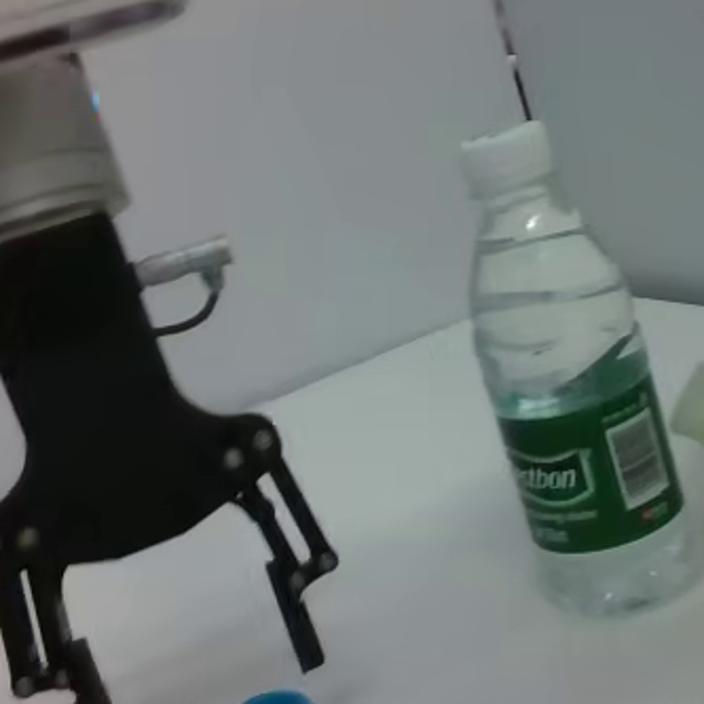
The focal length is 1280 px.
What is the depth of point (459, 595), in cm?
52.3
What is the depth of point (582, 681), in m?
0.43
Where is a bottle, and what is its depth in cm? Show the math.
Location: (576, 430)
Edges: (497, 137), (638, 607)
Span in the image = sqrt((638 - 497)^2 + (607 - 137)^2) = 491 px
Real span: about 17.6 cm
Depth = focal length * real span / span in the image = 1280 * 17.6 / 491 = 45.9 cm
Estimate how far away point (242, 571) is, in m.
0.61
